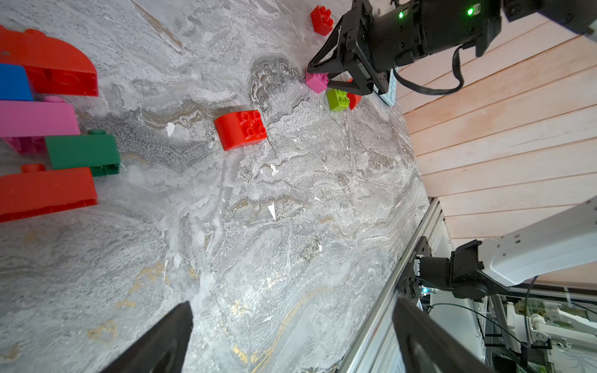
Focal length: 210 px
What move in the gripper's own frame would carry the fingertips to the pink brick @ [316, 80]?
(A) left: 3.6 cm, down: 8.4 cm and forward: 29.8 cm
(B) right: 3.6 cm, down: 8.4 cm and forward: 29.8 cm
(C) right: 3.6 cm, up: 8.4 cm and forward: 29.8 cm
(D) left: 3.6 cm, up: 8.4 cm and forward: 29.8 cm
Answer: C
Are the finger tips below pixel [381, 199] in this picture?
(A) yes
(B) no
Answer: A
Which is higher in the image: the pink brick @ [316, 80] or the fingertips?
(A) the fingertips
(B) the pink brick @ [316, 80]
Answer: B
